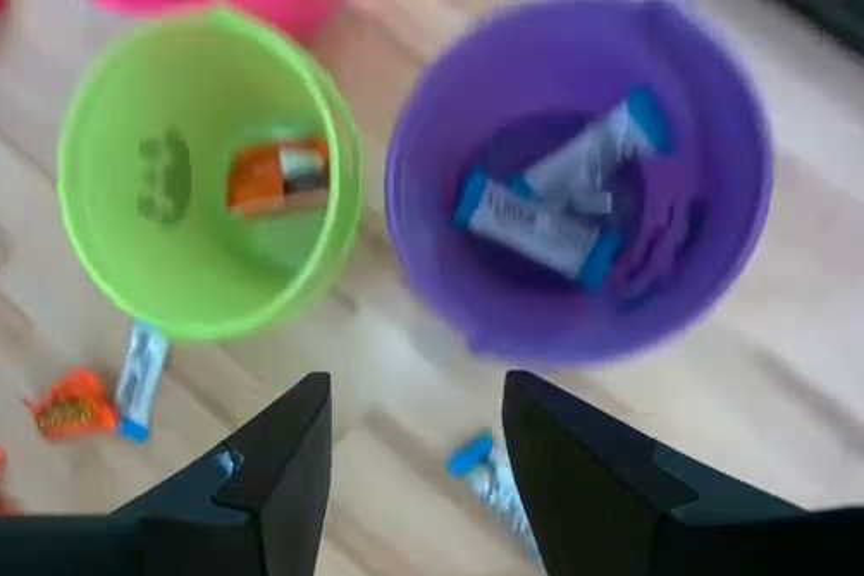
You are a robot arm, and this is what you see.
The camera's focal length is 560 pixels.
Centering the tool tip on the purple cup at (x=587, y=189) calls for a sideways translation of 11 centimetres right.
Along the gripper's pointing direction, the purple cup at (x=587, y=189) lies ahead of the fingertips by 22 centimetres.
